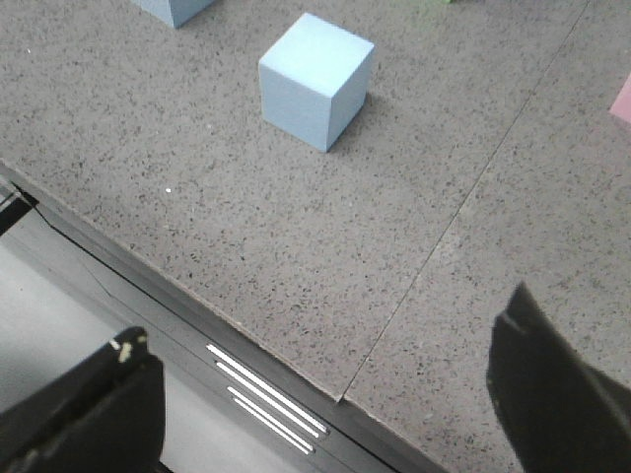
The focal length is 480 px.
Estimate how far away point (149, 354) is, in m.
0.110
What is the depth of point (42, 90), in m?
0.381
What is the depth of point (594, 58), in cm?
43.7
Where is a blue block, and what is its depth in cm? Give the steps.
Location: (314, 74)
Edges: (285, 129), (340, 28)
Size in pixels = sqrt((340 - 285)^2 + (129 - 28)^2) = 115 px
Physical size: about 8.1 cm
Depth = focal length * physical size / size in pixels = 480 * 8.1 / 115 = 33.8 cm
